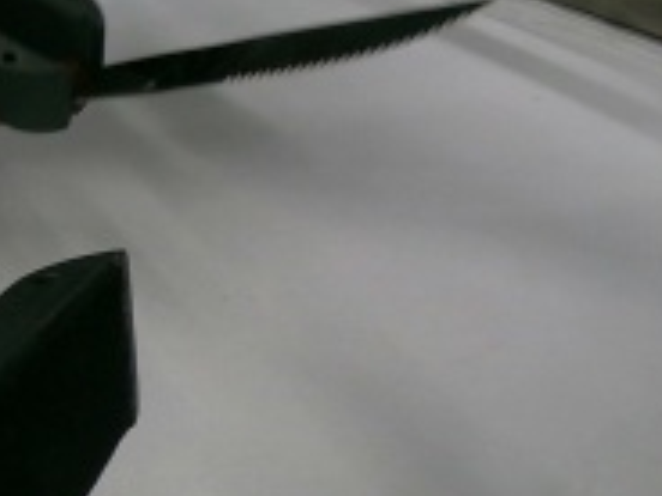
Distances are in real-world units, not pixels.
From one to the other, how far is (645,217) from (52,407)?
148mm

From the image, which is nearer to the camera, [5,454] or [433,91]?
[5,454]

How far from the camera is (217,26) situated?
0.30 m

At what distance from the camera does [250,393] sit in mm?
189

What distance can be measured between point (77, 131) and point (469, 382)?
181mm

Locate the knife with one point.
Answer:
(286, 55)

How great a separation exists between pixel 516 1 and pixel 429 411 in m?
0.14

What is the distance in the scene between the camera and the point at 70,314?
78 mm

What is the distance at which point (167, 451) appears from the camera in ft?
0.61

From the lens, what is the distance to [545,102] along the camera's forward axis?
21.4 cm

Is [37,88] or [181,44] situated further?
[181,44]

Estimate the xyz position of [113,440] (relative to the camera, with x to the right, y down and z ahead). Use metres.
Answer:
(-0.024, 0.021, 0.087)

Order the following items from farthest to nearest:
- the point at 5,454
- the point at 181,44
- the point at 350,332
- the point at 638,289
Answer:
the point at 181,44 → the point at 350,332 → the point at 638,289 → the point at 5,454

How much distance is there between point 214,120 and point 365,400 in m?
0.12

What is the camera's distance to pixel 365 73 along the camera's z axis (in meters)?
0.25

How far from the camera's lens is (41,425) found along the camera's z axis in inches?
2.89

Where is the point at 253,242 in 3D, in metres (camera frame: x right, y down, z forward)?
(-0.021, -0.002, 0.219)

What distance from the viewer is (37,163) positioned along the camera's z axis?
10.99 inches
